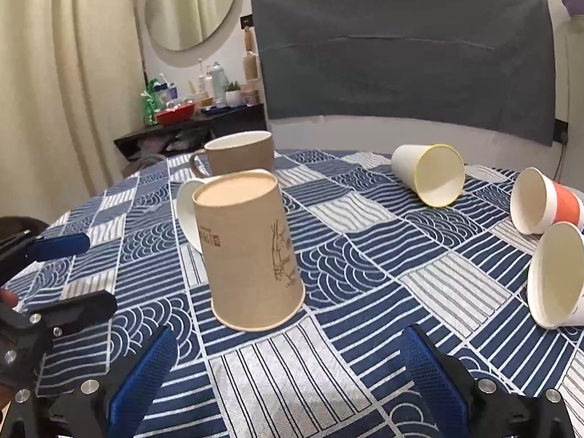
Operator: Which way would you flick the brown mug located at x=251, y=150, left or right from the camera's view, to widen its gap to the small cup located at x=432, y=170?
Robot: Left.
Operator: With focus locked on the brown mug, does the tan paper cup located at x=249, y=256 sit behind the focus or in front of the focus?
Robot: In front of the focus.
Operator: Filling the blank in 'the brown mug is to the ___ of the small cup located at x=432, y=170', which word makes it true, right or left?
Robot: Left.
Operator: Leaving out the nearer of the tan paper cup located at x=249, y=256 and the brown mug to the camera, is the brown mug the one left?
Robot: Yes.
